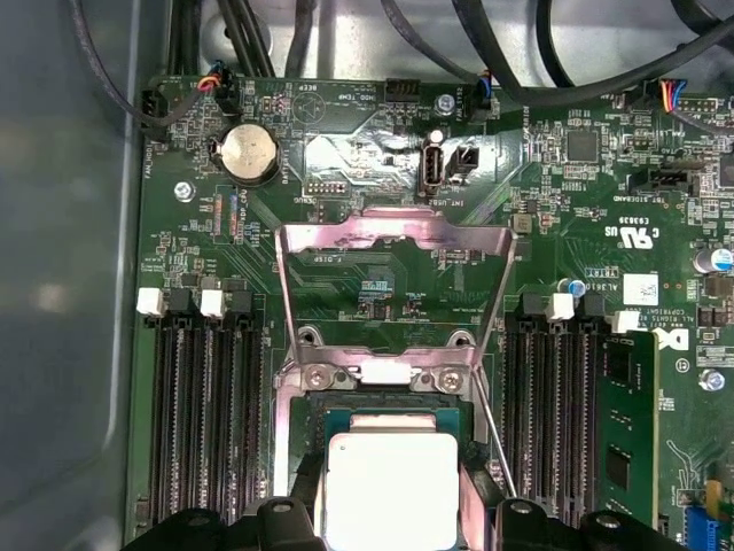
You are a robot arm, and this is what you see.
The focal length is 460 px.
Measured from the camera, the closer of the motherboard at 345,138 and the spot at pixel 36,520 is the spot at pixel 36,520.
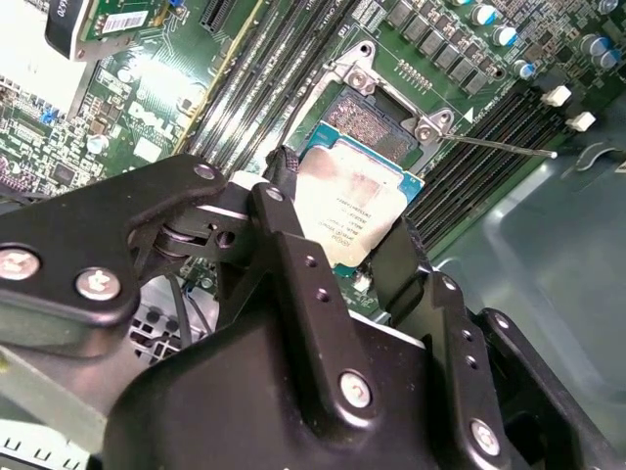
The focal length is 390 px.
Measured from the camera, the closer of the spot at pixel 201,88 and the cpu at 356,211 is the cpu at 356,211.
